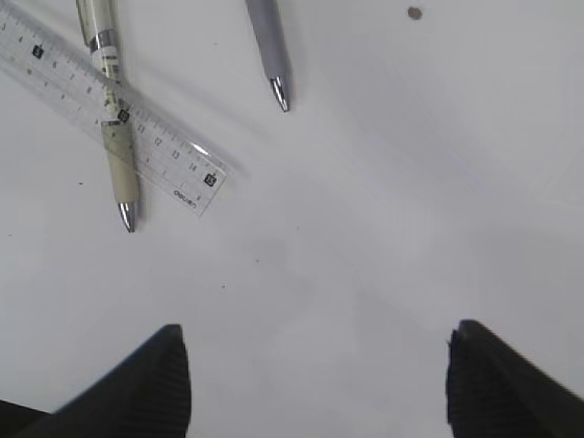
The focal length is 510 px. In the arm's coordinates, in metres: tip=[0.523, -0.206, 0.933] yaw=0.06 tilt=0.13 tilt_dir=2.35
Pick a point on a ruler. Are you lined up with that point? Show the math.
Ruler: pixel (183, 165)
Where the gripper would land: (334, 189)
Error right in the image ≈ -0.070 m
Error up in the image ≈ 0.014 m
Image right, in the arm's axes = (cos(yaw), sin(yaw)) = (cos(0.06), sin(0.06)) = (0.998, 0.060)
Image up, in the arm's axes = (-sin(yaw), cos(yaw)) = (-0.060, 0.998)
Move = error right * image right + error up * image up = -0.070 * (0.998, 0.060) + 0.014 * (-0.060, 0.998) = (-0.071, 0.010) m
Goal = tip + move = (0.523, -0.206) + (-0.071, 0.010) = (0.452, -0.196) m
Length of the move = sqrt((-0.071)^2 + 0.010^2) = 0.072 m
Lined up (within 0.02 m)? 0.072 >= 0.02, so no
